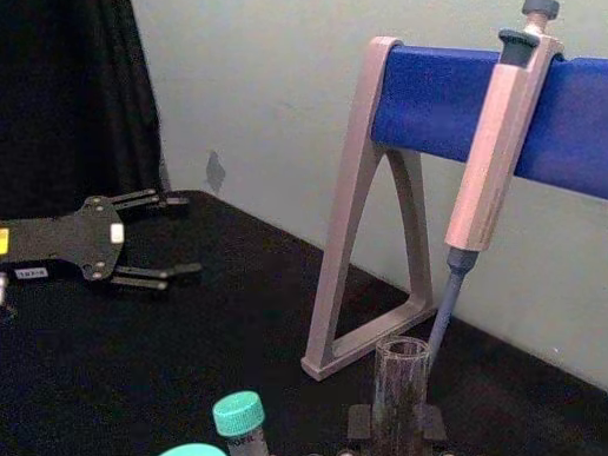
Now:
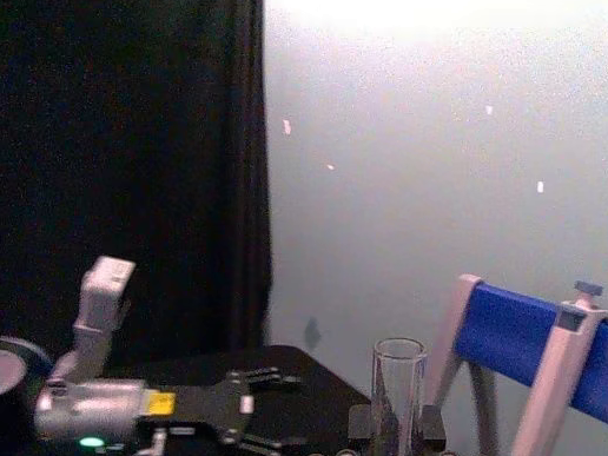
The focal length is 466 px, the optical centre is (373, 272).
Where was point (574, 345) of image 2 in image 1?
[522, 89]
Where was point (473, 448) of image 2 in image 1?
[403, 264]
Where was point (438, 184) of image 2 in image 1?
out of view
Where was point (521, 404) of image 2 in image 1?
[452, 208]
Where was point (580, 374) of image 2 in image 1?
[527, 132]
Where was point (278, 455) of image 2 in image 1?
[165, 286]
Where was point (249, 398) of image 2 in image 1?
[118, 227]
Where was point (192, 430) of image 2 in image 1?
[45, 271]
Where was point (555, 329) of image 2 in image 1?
[498, 69]
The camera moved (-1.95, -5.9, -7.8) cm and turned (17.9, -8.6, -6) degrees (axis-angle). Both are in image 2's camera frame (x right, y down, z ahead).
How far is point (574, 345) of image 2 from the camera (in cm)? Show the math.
In image 1: (522, 89)
Lens distortion: small
Without the rotation = (522, 89) rotated by (-17.9, 8.6, 6) degrees = (602, 257)
Shift in y = 257 − 345 = -88 px
Pixels from centre = 257 − 272 = -15 px
Depth = (focal length × move down − pixels from centre × move ahead) ÷ shift = (466 × (-5.9) − (-15) × (-7.8)) ÷ (-88) = (-2749.4 − 117) ÷ (-88) = -2866.4 ÷ (-88) = 32.6 cm
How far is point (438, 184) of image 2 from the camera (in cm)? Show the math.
In image 1: out of view, so can't triangulate
Depth ≈ 61.3 cm
